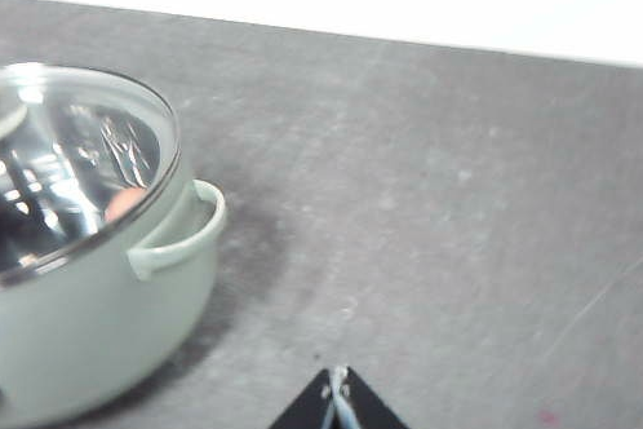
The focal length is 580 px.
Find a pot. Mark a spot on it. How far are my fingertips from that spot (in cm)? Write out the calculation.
Where the fingertips would meet: pixel (336, 383), depth ≈ 13.4 cm
Pot: pixel (69, 300), depth ≈ 30.8 cm
Forward = object depth - fingertip depth = 30.8 - 13.4 = 17.4 cm
Right of the fingertips ≈ -14.1 cm
Down from the fingertips ≈ -1.0 cm
Total distance = √(forward² + right² + down²) = √(17.4² + (-14.1)² + (-1.0)²) = 22.4 cm
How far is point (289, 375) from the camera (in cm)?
40.7
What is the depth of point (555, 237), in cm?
49.6
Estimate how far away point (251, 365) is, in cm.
41.4
